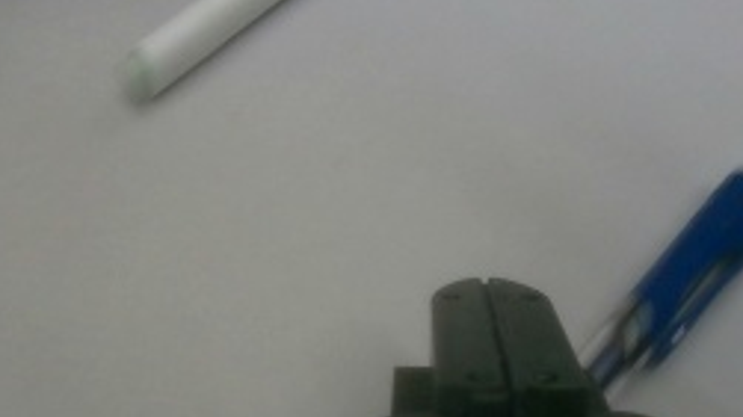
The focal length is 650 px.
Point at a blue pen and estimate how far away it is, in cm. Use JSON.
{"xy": [691, 279], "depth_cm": 13.6}
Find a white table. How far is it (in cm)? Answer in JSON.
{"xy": [22, 377], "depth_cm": 14.3}
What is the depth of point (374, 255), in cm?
15.1
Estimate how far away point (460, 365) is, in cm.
8.0
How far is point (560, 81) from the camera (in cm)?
17.0
